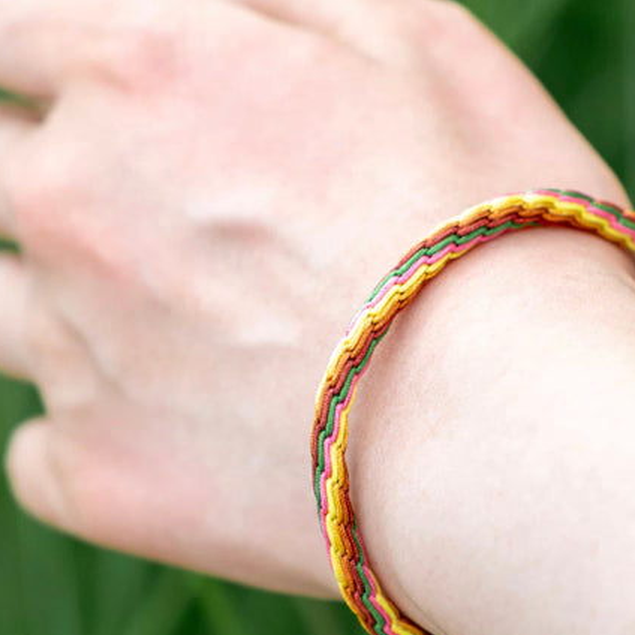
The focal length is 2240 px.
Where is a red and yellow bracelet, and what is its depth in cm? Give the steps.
Position in the image: (379, 325)
Opposite edges: (336, 572), (598, 204)
Apparent size = sqrt((598 - 336)**2 + (572 - 204)**2) = 452 px
Actual size ~ 5.8 cm
Distance = focal length * actual size / apparent size = 2240 * 5.8 / 452 = 28.7 cm
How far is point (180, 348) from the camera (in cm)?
32.6
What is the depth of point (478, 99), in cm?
32.6
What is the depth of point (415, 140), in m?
0.31
